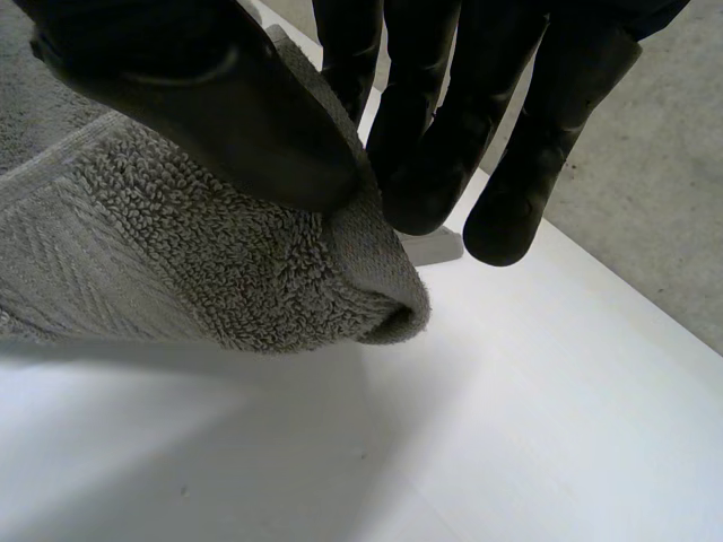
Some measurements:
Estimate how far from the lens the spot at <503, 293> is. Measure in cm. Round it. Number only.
34
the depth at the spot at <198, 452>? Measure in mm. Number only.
134
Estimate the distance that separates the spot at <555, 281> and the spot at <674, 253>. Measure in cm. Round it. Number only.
25
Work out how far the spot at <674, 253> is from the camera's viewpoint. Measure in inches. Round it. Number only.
22
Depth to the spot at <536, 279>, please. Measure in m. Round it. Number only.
0.40
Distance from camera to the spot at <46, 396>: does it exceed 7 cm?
yep
